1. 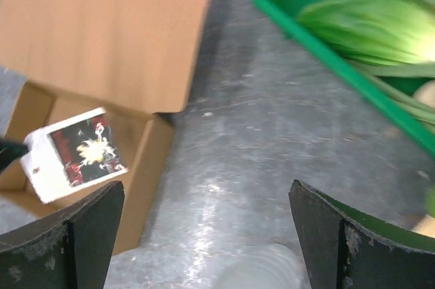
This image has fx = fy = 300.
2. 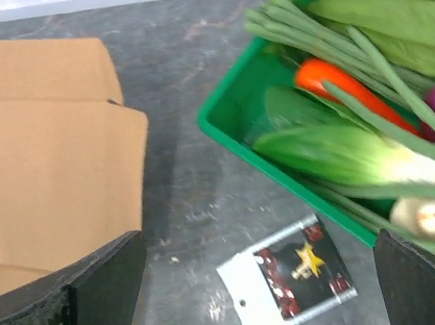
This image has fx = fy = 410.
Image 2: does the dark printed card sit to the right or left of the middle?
Right
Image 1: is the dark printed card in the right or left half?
Left
